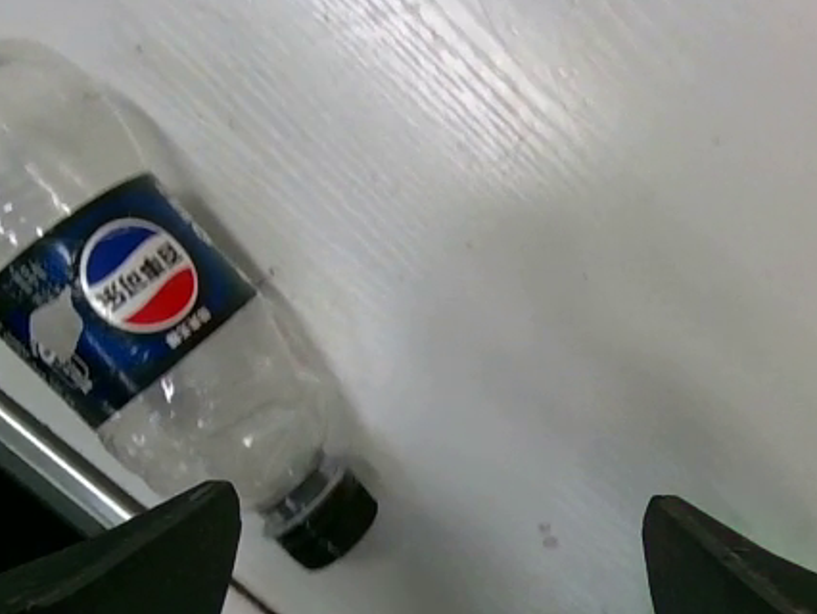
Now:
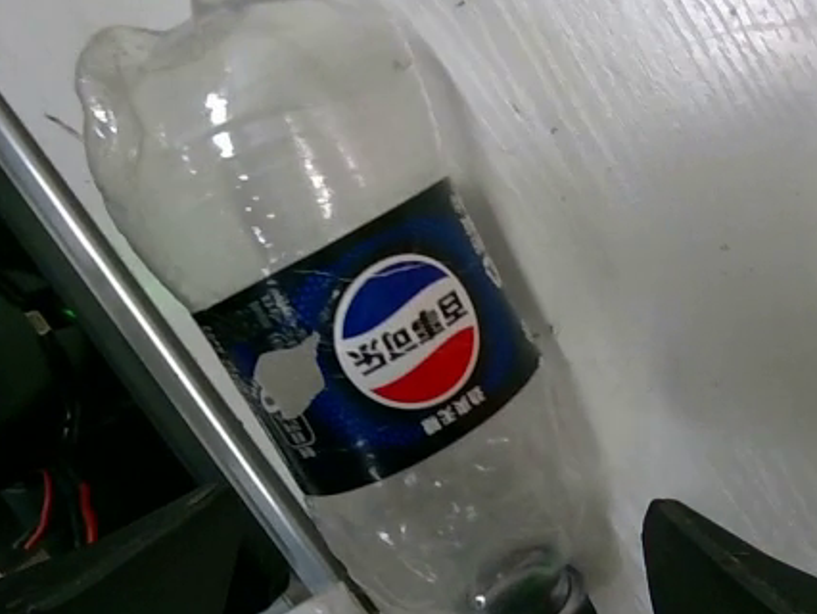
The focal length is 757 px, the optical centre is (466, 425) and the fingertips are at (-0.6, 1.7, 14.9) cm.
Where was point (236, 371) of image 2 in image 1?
[15, 338]
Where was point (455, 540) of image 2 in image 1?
[215, 430]
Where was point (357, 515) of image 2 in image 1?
[135, 427]
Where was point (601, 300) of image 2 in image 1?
[298, 245]
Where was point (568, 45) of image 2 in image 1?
[223, 62]
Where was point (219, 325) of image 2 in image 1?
out of view
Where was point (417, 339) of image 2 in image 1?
[146, 277]
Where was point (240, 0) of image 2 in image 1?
out of view
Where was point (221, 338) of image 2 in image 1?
out of view
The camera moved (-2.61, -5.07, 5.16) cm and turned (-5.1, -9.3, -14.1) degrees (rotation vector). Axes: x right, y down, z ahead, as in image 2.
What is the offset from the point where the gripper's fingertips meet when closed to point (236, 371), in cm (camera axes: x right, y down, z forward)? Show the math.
In image 1: (15, 338)
Lens distortion: small
Without the rotation = (15, 338) rotated by (5.1, 9.3, 14.1) degrees = (200, 191)
Shift in y = 191 - 371 = -180 px
Pixels from centre = 191 - 425 = -234 px
Depth = (focal length · move down - pixels from centre · move ahead) / shift = (757 · (-5.07) - (-234) · 5.16) / (-180) = (-3837.99 - (-1207.44)) / (-180) = -2630.55 / (-180) = 14.6 cm
Right of the camera = (x - centre x) · depth / focal length = (236 - 466) · 14.6 / 757 = -4.4 cm
Down from the camera = (y - centre y) · depth / focal length = (371 - 425) · 14.6 / 757 = -1.0 cm
From the fingertips = (right, down, depth) - fingertips = (-4.4, -1.0, 14.6) - (-0.6, 1.7, 14.9) = (-3.8, -2.7, -0.3) cm
Between the fingers? no
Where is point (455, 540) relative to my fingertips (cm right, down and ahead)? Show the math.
In image 1: (215, 430)
Lens distortion: small
Without the rotation = (215, 430) rotated by (5.1, 9.3, 14.1) degrees = (357, 319)
Shift in y = 319 - 540 = -221 px
Pixels from centre = 319 - 425 = -106 px
Depth = (focal length · move down - pixels from centre · move ahead) / shift = (757 · (-5.07) - (-106) · 5.16) / (-221) = (-3837.99 - (-546.96)) / (-221) = -3291.03 / (-221) = 14.9 cm
Right of the camera = (x - centre x) · depth / focal length = (455 - 466) · 14.9 / 757 = -0.2 cm
Down from the camera = (y - centre y) · depth / focal length = (540 - 425) · 14.9 / 757 = 2.3 cm
From the fingertips = (right, down, depth) - fingertips = (-0.2, 2.3, 14.9) - (-0.6, 1.7, 14.9) = (0.4, 0.6, 0.0) cm
Between the fingers? yes
